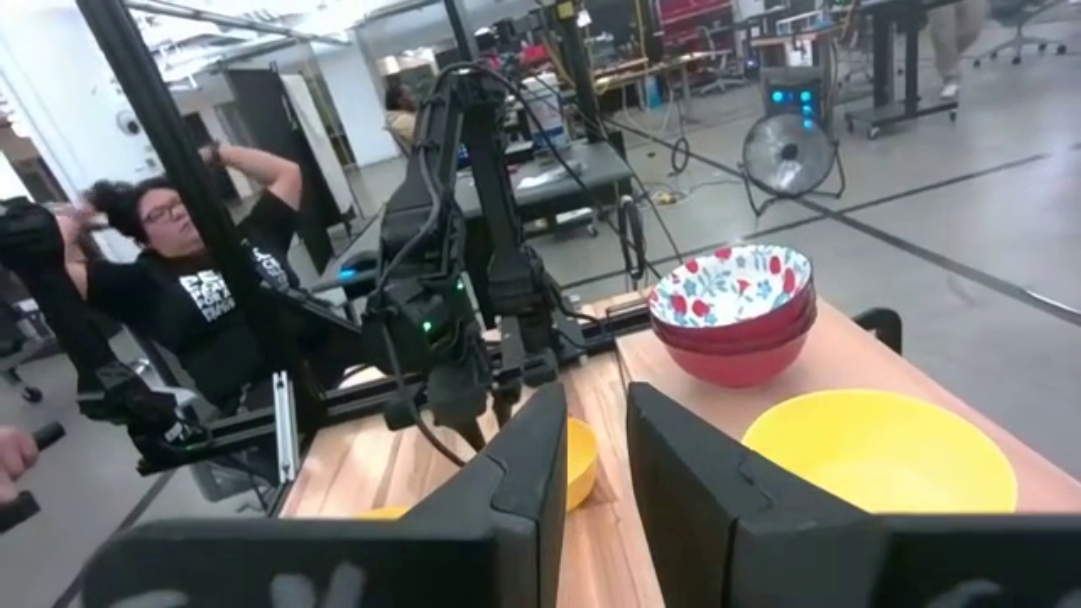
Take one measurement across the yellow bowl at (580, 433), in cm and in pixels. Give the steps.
Real size ~ 8.3 cm
Opposite edges: (581, 502), (583, 423)
Size in pixels = sqrt((583 - 581)**2 + (502 - 423)**2) = 79 px
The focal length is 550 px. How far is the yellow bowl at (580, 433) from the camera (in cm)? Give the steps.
Distance = focal length * real size / size in pixels = 550 * 8.3 / 79 = 57.8 cm
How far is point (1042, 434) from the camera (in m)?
1.53
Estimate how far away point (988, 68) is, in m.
4.98
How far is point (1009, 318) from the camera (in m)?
2.00
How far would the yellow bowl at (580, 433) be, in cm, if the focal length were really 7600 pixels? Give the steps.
Distance = focal length * real size / size in pixels = 7600 * 8.3 / 79 = 798.5 cm
